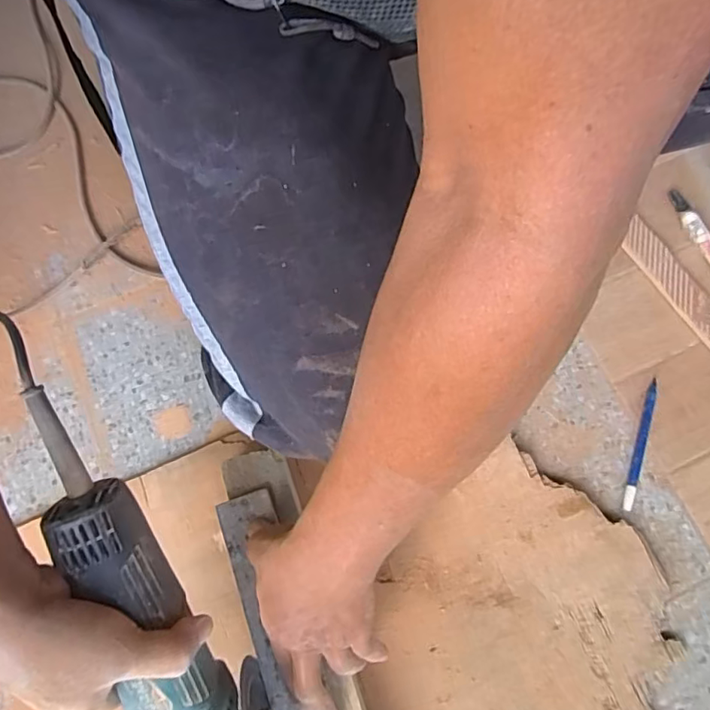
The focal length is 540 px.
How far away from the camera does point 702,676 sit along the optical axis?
0.495m

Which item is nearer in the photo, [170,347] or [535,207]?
[535,207]

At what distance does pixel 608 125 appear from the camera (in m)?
0.142

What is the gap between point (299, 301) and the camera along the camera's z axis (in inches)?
12.04

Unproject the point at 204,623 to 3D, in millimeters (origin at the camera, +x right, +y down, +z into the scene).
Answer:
(-101, 180, 365)

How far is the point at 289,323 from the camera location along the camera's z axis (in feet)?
1.017

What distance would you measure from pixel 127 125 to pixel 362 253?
18.4cm

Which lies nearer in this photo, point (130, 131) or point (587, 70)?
point (587, 70)

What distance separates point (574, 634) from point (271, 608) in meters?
0.293

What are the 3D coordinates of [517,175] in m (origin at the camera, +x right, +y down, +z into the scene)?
(0.047, -0.052, 0.156)

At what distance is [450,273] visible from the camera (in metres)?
0.185

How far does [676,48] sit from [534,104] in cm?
3.3

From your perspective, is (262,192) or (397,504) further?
(262,192)

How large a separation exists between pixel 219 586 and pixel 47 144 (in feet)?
1.747

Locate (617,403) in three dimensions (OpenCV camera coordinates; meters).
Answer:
(0.272, 0.050, 0.561)

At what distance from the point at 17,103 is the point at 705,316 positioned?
2.671 ft

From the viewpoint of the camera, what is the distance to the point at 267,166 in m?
0.299

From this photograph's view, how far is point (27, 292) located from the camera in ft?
1.929

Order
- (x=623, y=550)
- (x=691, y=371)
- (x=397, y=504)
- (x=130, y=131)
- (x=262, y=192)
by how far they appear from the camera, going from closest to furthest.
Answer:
(x=397, y=504) < (x=262, y=192) < (x=130, y=131) < (x=623, y=550) < (x=691, y=371)

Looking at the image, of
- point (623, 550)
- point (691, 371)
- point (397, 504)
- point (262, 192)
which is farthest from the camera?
point (691, 371)

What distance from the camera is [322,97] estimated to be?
31.1 cm

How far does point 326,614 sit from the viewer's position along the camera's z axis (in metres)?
0.362

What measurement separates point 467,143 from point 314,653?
375mm
